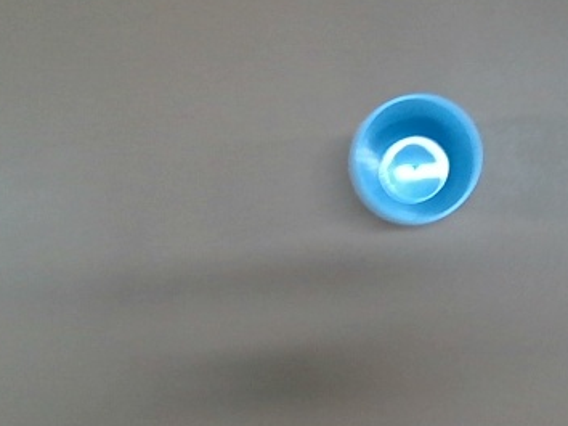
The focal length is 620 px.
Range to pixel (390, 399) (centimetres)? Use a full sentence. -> Pixel (390, 399) appears at a camera distance of 50.8 cm.
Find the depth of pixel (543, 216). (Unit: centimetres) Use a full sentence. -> Pixel (543, 216) has a depth from the camera of 48.5 cm.
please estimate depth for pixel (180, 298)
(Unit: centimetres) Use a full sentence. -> Along the camera's viewing axis, pixel (180, 298) is 54.4 cm out.
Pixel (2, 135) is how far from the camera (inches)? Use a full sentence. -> The camera sees pixel (2, 135) at a depth of 22.7 in.
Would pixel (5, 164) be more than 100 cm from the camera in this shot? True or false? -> false
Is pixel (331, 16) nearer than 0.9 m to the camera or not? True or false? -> true
